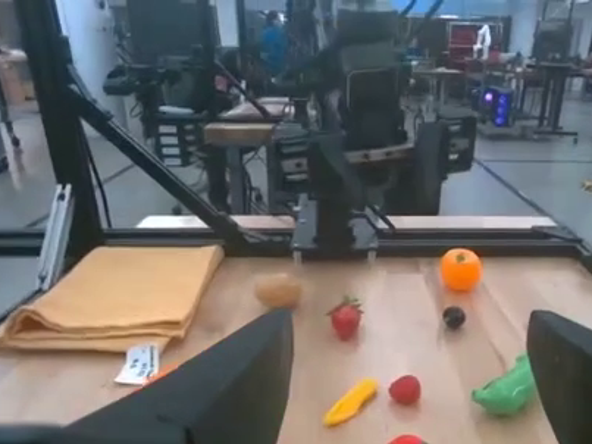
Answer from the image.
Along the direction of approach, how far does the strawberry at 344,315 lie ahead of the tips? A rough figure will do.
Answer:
36 centimeters from the fingertips.
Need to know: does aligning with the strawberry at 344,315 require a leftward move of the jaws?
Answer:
yes
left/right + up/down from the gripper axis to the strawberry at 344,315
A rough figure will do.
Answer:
Go 3 centimeters to the left and 18 centimeters down.
